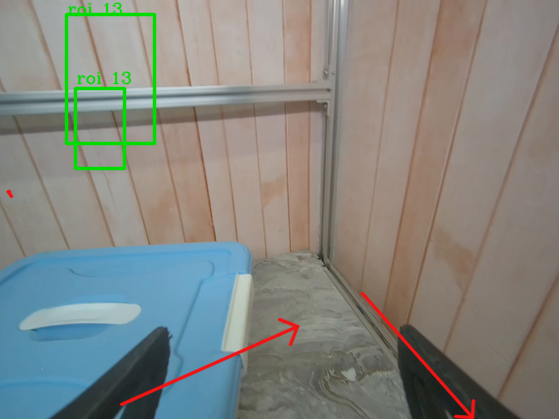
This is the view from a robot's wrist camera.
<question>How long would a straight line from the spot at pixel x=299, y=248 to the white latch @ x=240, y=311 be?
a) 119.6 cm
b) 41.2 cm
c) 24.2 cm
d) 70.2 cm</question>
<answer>b</answer>
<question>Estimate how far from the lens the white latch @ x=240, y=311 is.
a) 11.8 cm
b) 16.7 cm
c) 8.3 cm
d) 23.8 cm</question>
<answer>d</answer>
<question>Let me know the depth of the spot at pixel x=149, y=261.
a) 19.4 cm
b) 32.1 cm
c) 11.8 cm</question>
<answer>b</answer>
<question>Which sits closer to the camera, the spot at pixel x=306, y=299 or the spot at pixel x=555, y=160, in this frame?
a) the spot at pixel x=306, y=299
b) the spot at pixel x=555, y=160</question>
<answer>b</answer>
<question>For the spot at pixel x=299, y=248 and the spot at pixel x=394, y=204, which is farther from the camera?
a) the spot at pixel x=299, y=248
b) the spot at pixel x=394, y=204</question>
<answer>a</answer>
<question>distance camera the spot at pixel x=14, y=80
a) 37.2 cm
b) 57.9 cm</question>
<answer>a</answer>
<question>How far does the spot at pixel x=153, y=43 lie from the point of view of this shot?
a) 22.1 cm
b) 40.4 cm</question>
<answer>b</answer>
